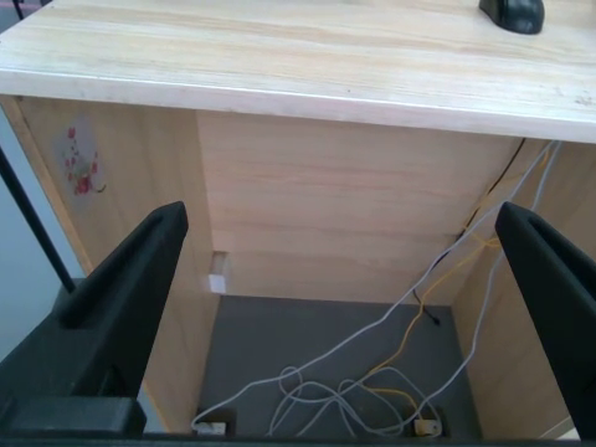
| distant one of pixel (487,258), pixel (417,57) | Pixel (487,258). |
| pixel (483,88) range from camera | 32.2 cm. |
| distance camera to pixel (441,180) | 93.0 cm. |
| closer one (pixel (424,400), pixel (71,319)) | Pixel (71,319). |
| dist pixel (424,400) to pixel (441,180) | 59.0 cm. |
| camera-to-pixel (27,359) distance | 7.6 cm. |
